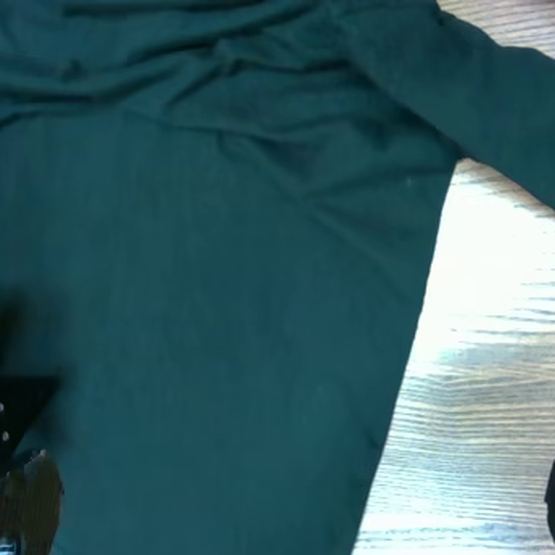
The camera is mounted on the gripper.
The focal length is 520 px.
### How far the fingers are from the black garment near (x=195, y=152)? Give it in inches.
13.2

